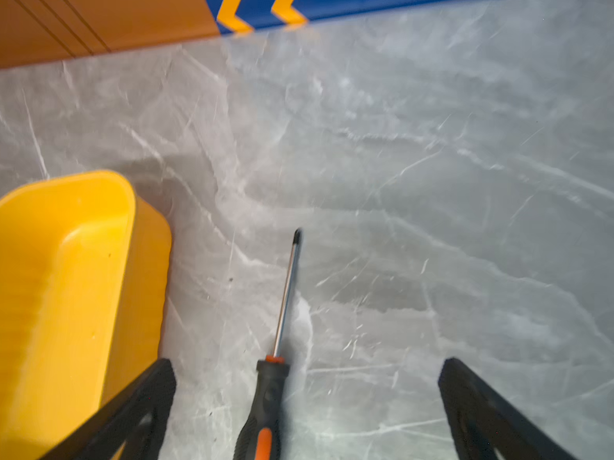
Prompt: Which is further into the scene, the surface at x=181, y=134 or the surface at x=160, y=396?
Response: the surface at x=181, y=134

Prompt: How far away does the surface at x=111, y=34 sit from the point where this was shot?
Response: ~41.4cm

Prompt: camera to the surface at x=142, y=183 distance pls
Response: ~30.5cm

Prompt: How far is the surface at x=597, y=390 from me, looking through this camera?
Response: ~17.0cm

